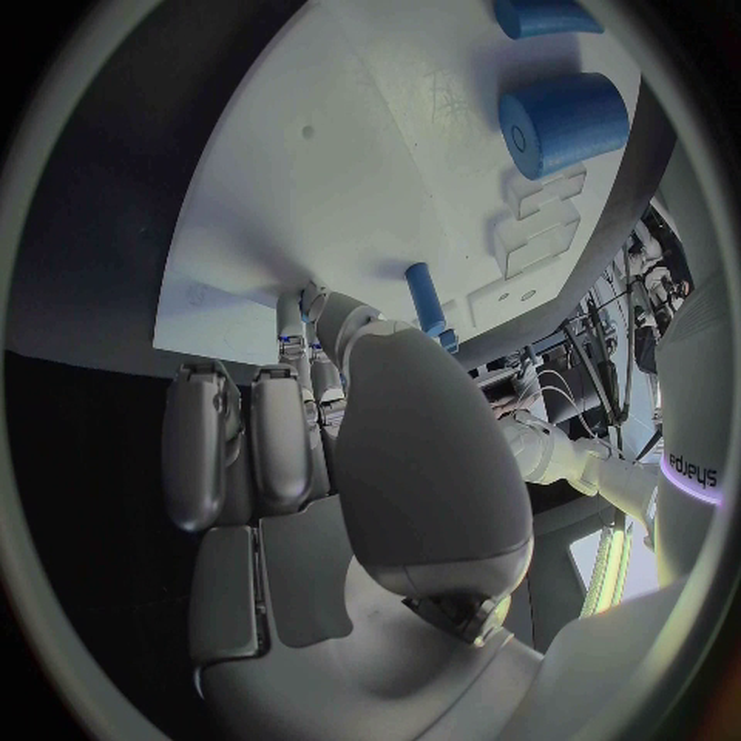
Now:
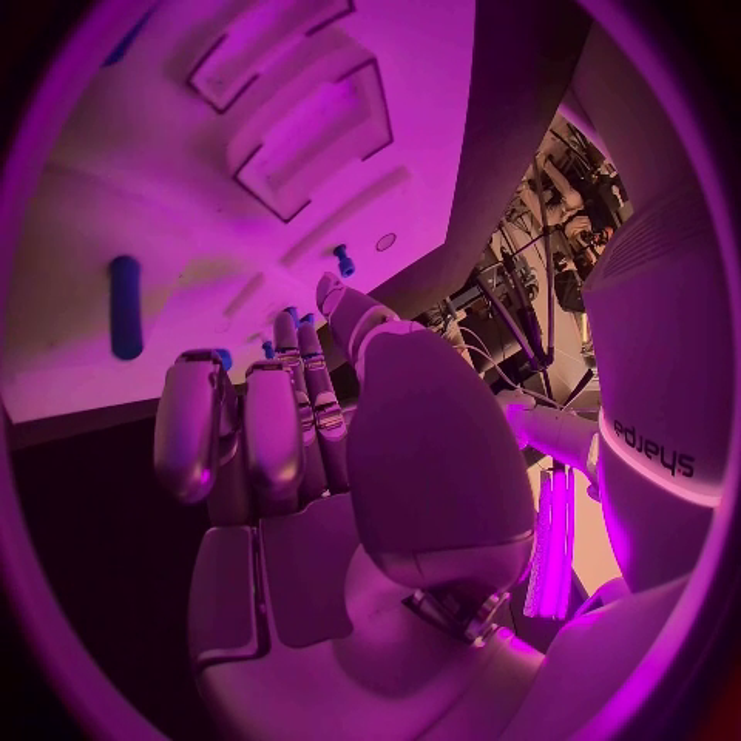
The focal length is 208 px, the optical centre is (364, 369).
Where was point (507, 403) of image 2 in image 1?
[585, 450]
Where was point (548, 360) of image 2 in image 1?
[623, 417]
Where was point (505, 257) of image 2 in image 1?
[591, 308]
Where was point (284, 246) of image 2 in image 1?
[478, 287]
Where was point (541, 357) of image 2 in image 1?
[616, 413]
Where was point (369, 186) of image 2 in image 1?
[535, 262]
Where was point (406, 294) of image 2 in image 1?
[513, 334]
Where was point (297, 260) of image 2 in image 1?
[478, 298]
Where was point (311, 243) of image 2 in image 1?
[491, 289]
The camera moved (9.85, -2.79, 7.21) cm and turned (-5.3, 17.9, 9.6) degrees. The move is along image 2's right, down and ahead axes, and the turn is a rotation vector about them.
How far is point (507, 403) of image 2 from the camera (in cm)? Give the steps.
Match in image 1: (585, 450)
Lens distortion: too large to triangulate
Estimated depth: about 43.9 cm
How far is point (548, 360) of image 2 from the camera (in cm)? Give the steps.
Match in image 1: (623, 417)
Lens distortion: too large to triangulate
Estimated depth: about 57.3 cm
